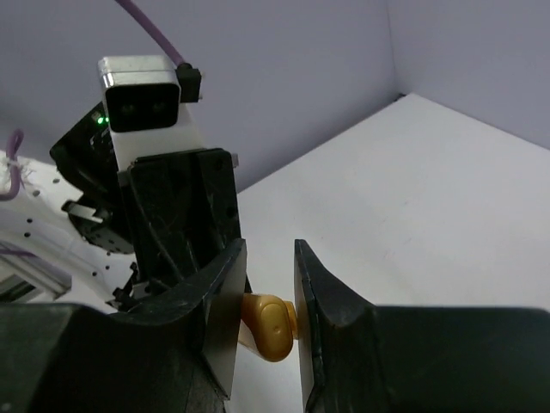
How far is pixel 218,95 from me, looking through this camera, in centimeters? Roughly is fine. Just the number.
75
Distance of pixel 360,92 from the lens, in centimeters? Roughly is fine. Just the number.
89
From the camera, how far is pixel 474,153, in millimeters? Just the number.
658
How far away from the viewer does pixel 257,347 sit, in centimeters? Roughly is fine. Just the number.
12
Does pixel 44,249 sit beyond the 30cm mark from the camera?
yep
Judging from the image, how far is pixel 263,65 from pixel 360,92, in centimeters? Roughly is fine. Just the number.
28
